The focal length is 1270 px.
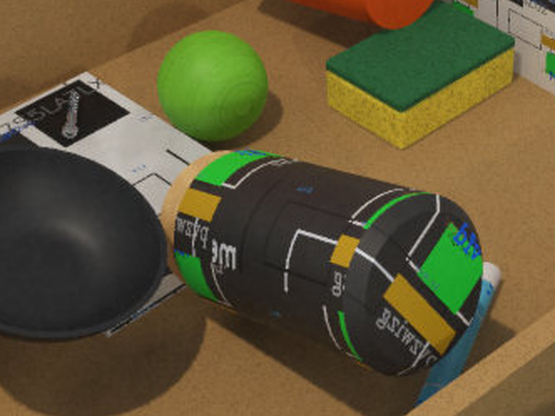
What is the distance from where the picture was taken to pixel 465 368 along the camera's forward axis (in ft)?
1.909

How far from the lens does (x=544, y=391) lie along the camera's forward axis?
509mm

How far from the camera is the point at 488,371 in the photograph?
48.4 centimetres

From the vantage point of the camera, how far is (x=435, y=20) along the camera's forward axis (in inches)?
29.62

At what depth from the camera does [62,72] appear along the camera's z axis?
30.62 inches
